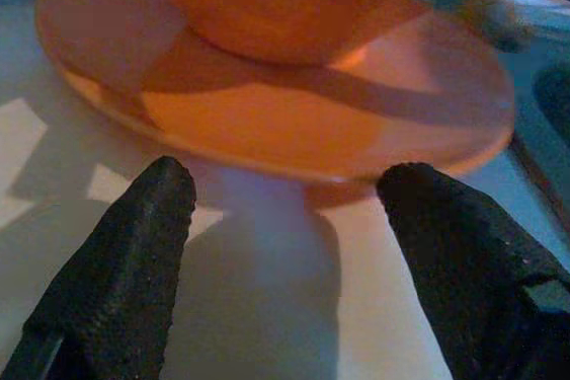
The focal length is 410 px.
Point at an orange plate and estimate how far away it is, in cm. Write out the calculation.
Location: (427, 95)
Opposite edges: (39, 32), (513, 125)
Apparent size = √((513 - 39)² + (125 - 32)²) = 483 px
Physical size ≈ 18.6 cm
Depth = focal length × physical size / apparent size = 410 × 18.6 / 483 = 15.8 cm
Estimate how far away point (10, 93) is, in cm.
14.3
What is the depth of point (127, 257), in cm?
6.7
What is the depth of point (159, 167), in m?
0.098
